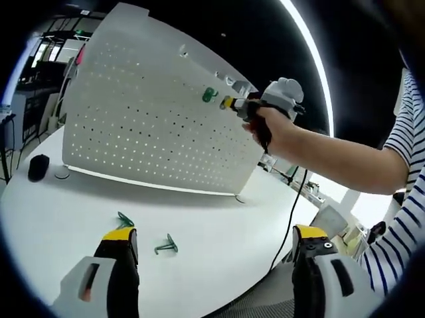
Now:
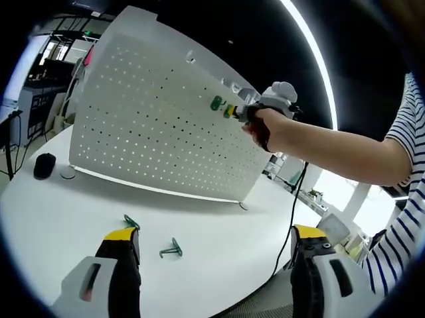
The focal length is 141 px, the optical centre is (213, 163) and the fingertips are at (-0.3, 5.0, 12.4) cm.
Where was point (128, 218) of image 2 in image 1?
[122, 215]
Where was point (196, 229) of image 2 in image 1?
[191, 224]
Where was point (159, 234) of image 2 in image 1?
[153, 231]
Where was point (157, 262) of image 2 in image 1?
[153, 258]
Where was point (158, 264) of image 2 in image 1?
[154, 261]
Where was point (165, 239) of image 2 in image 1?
[159, 235]
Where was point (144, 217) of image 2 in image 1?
[138, 213]
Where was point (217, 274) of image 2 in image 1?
[214, 270]
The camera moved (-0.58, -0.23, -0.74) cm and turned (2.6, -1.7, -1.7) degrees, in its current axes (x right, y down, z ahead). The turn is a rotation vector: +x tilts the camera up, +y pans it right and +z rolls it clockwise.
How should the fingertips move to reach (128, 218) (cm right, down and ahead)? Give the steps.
Same point in image 1: (122, 215)
Lens distortion: too large to triangulate
Depth: about 23.3 cm
Right of the camera: about -17.4 cm
Down from the camera: about 11.2 cm
From the fingertips = (right, down, depth) - fingertips = (-17.4, 11.2, 23.3) - (-0.3, 5.0, 12.4) = (-17.1, 6.2, 10.9) cm
Would the fingertips close on that exact spot? no
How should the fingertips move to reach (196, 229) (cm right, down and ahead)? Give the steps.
Same point in image 1: (191, 224)
Lens distortion: small
Corrected for the turn = (191, 224) rotated by (-2.6, 1.7, 1.7) degrees = (193, 231)
Shift in x = 193 - 196 = -3 px, too small to triangulate
Depth: about 34.3 cm
Right of the camera: about -4.7 cm
Down from the camera: about 17.6 cm
From the fingertips = (right, down, depth) - fingertips = (-4.7, 17.6, 34.3) - (-0.3, 5.0, 12.4) = (-4.4, 12.6, 21.9) cm
Would the fingertips close on that exact spot? no
